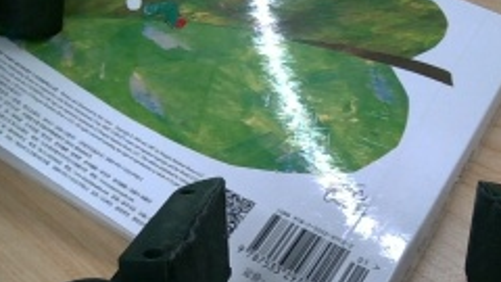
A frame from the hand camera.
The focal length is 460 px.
length the barcode at [287, 247] please
(in cm) Leave out the unit.
2.2

Find the true width of the barcode at [287, 247]. (in cm) Leave out the unit.
1.4

Between the book and the barcode at [287, 247], what's closest to the camera?
barcode

